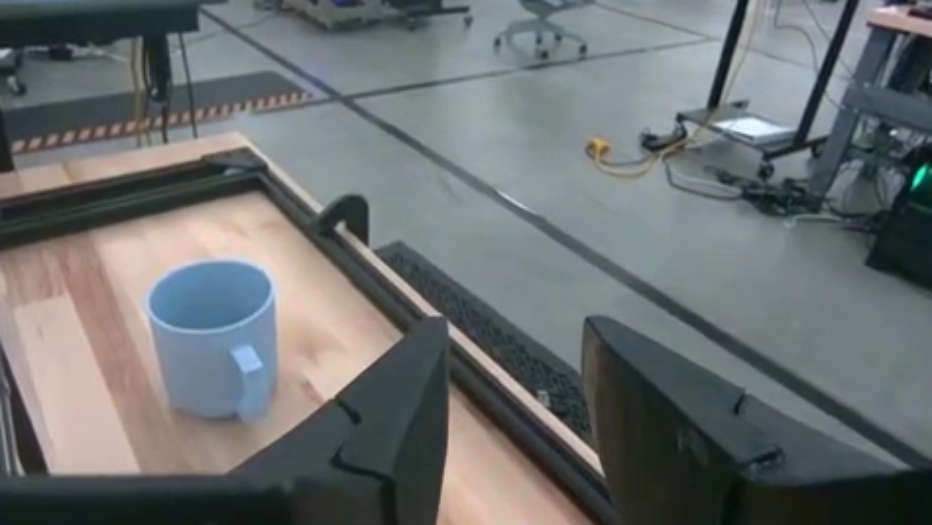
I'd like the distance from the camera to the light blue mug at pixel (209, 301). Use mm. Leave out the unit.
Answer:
480
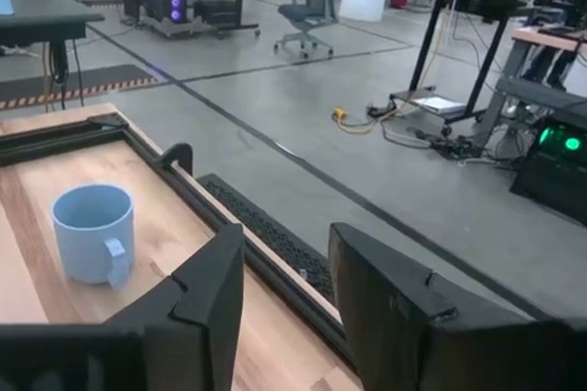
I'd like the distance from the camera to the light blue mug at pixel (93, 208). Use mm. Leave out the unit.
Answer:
481
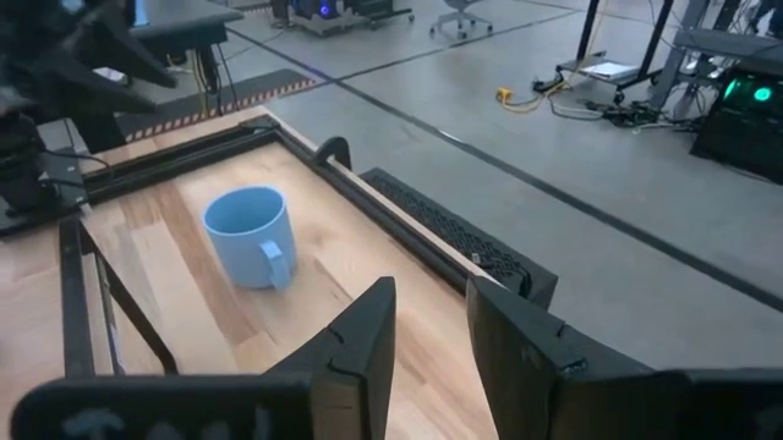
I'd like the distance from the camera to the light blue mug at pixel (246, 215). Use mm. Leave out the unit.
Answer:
455
